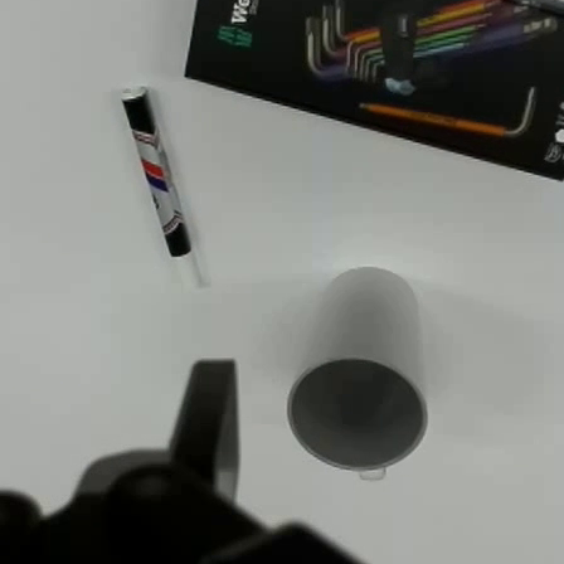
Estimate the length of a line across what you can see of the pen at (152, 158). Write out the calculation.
Physical size ≈ 14.4 cm
Endpoints: (132, 89), (190, 285)
Size in the image = √((190 - 132)² + (285 - 89)²) = 204 px
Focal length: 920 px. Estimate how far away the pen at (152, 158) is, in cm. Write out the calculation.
Depth = focal length × physical size / size in the image = 920 × 14.4 / 204 = 64.9 cm
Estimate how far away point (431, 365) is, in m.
0.681
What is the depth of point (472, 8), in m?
0.524
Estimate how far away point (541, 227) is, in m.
0.618
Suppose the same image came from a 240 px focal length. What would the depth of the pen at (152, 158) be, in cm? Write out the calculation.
Depth = focal length × physical size / size in the image = 240 × 14.4 / 204 = 16.9 cm
